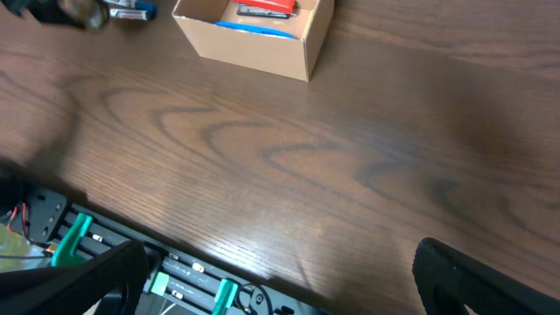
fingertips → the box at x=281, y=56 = 341 mm
